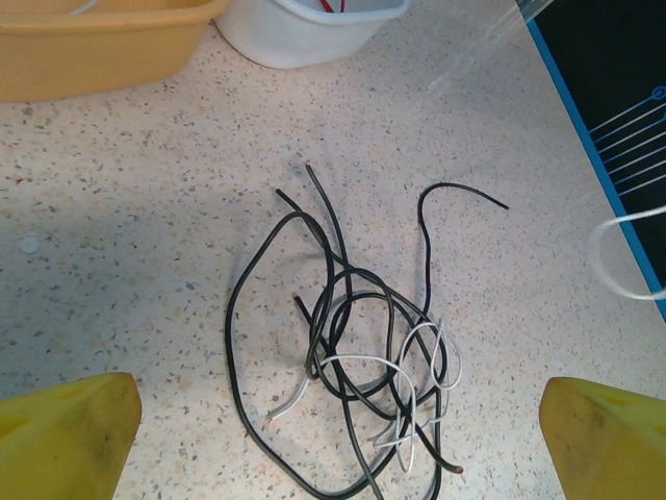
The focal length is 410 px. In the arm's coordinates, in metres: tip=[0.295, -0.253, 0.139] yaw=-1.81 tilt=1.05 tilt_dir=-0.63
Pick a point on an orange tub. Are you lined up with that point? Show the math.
Orange tub: pixel (58, 52)
Where the gripper would land, going straight down: (190, 423)
Error right in the picture: about -0.092 m
Error up in the picture: about 0.139 m
Picture right, in the arm's axes = (cos(yaw), sin(yaw)) = (cos(-1.81), sin(-1.81)) = (-0.237, -0.972)
Picture up, in the arm's axes = (-sin(yaw), cos(yaw)) = (0.972, -0.237)
Move = error right * picture right + error up * picture up = -0.092 * (-0.237, -0.972) + 0.139 * (0.972, -0.237) = (0.157, 0.056) m
Goal = tip + move = (0.295, -0.253) + (0.157, 0.056) = (0.452, -0.197) m
Distance to move = sqrt(0.157^2 + 0.056^2) = 0.167 m
Lined up (within 0.02 m)? 0.167 >= 0.02, so no
